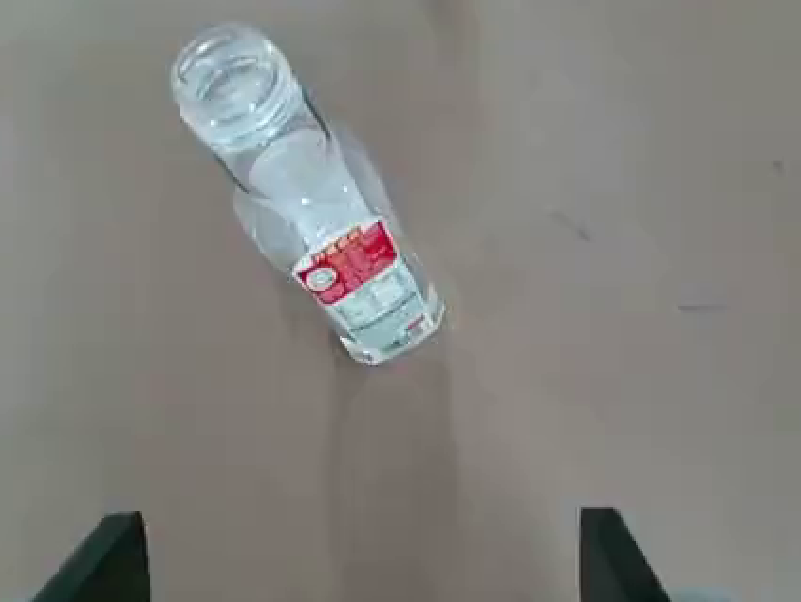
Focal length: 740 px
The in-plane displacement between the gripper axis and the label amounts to 1.6 centimetres left and 2.7 centimetres up.
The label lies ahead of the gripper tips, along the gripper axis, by 16.7 centimetres.
